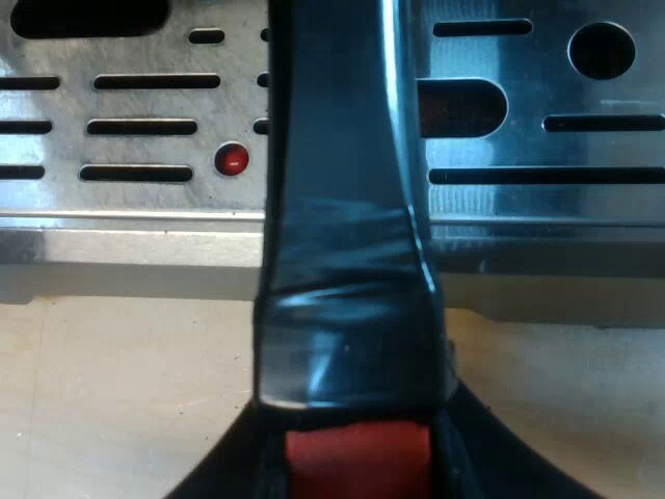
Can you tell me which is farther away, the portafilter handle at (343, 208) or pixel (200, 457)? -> pixel (200, 457)
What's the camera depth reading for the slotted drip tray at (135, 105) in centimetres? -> 20.5 centimeters
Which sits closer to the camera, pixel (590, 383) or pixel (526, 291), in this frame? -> pixel (526, 291)
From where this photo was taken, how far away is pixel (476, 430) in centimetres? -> 8.2 centimeters
